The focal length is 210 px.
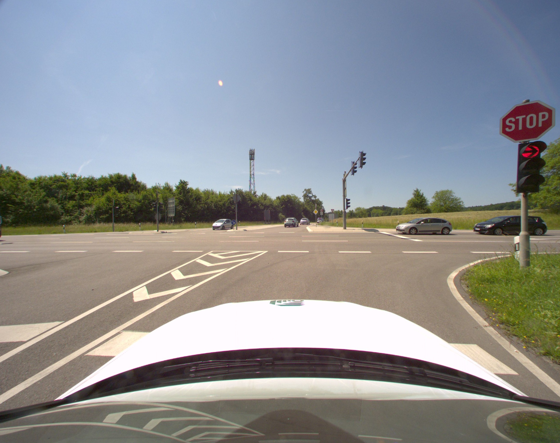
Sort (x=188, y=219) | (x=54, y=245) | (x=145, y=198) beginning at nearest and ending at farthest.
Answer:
(x=54, y=245) → (x=145, y=198) → (x=188, y=219)

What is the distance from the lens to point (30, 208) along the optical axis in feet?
118

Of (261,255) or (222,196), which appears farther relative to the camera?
(222,196)

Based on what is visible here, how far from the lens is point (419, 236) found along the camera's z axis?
53.3 feet

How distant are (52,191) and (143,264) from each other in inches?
2046

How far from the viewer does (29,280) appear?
18.2 feet

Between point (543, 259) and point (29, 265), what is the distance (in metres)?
16.2

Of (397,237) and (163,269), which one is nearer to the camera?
(163,269)

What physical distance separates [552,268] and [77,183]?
63.9 metres

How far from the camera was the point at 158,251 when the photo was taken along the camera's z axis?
1053 cm

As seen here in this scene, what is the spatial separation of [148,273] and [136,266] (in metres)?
1.67

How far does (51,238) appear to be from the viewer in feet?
62.7

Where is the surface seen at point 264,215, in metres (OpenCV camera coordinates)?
(-5.54, -1.36, 60.79)

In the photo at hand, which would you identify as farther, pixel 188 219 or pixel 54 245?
pixel 188 219

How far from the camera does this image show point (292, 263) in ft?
24.6

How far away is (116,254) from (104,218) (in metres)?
40.1

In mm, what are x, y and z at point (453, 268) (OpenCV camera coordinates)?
(5281, 1468, 6533)

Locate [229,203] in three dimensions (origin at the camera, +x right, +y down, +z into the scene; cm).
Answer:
(-1540, -480, 5920)

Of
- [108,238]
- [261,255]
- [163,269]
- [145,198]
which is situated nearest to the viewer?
[163,269]

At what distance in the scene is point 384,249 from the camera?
10.5 meters

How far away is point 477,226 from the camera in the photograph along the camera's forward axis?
59.4ft

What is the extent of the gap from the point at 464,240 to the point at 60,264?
2114 centimetres

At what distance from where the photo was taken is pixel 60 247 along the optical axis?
1246cm
